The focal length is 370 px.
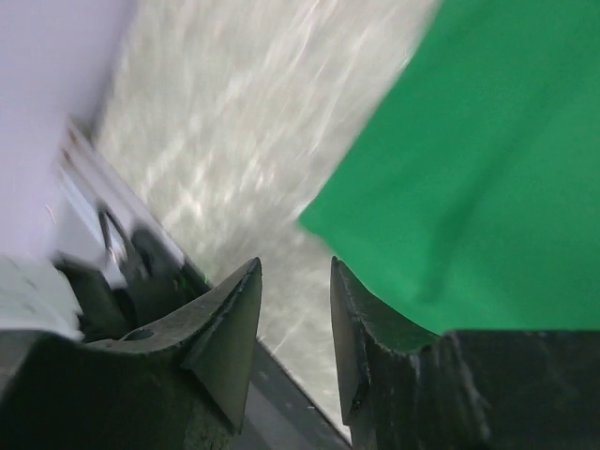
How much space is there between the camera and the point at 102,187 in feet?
1.564

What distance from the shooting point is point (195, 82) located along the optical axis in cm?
38.0

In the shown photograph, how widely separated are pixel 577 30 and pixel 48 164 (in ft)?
1.950

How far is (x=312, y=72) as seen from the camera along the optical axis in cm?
30.3

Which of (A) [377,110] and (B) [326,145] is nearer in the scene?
(A) [377,110]

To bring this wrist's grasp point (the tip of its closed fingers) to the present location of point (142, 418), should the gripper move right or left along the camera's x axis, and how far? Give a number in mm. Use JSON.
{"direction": "left", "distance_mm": 19}

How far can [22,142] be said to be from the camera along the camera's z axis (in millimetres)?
466

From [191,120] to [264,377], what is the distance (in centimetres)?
26.7

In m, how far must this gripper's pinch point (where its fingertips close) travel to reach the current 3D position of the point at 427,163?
0.148

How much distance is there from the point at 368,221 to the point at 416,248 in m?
0.041

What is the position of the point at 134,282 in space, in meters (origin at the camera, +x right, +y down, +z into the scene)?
(-0.199, 0.069, 0.422)

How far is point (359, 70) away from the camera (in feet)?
0.920

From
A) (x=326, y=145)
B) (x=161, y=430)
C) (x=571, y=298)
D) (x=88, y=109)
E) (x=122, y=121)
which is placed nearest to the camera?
(x=161, y=430)

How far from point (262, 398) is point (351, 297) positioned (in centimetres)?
28.6

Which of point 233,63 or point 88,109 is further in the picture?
point 88,109

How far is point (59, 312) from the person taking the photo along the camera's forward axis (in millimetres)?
247

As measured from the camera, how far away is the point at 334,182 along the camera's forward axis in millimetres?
296

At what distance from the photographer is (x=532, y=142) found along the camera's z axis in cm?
21.6

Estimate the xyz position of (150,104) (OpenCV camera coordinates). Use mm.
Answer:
(-181, -137, 422)

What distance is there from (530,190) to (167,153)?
350mm

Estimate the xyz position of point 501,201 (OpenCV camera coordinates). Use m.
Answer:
(0.121, -0.014, 0.228)

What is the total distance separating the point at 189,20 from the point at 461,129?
0.999 feet

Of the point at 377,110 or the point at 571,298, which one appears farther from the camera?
the point at 377,110

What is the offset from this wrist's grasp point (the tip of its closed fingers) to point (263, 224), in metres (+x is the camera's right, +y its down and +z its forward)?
(-0.034, -0.017, 0.188)

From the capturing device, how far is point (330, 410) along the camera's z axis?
30.6 centimetres

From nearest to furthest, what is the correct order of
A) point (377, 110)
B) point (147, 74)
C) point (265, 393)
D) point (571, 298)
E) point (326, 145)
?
point (571, 298)
point (377, 110)
point (326, 145)
point (265, 393)
point (147, 74)

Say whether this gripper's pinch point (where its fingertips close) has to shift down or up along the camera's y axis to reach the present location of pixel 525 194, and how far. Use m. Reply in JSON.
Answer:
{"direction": "up", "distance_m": 0.036}
